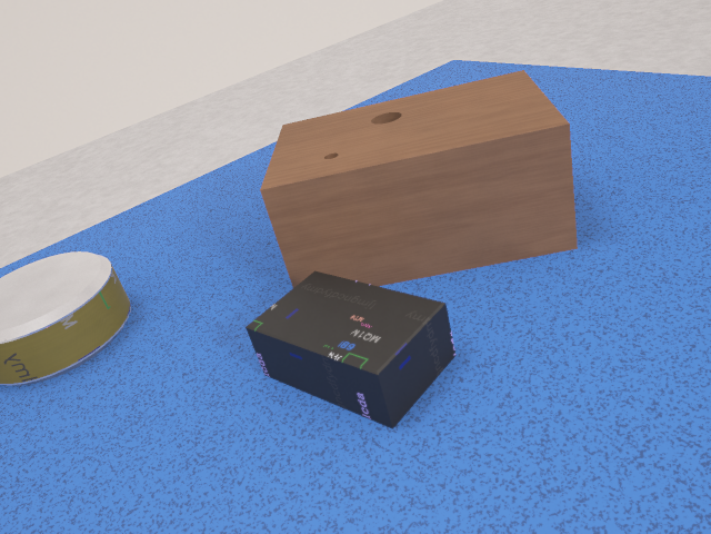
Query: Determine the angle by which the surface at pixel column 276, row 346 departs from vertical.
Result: 0°
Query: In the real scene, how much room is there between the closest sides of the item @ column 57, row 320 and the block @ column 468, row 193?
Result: 99mm
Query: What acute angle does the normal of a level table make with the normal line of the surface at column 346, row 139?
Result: 0°
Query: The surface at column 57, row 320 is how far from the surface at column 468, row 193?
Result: 213mm
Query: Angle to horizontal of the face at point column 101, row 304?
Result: 90°
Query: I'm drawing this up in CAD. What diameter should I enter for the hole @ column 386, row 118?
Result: 17mm
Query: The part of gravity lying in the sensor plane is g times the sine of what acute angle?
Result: 60°
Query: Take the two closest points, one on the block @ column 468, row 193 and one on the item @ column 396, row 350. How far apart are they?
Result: 21mm
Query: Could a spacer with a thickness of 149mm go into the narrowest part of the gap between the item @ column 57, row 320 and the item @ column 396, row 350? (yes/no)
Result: No
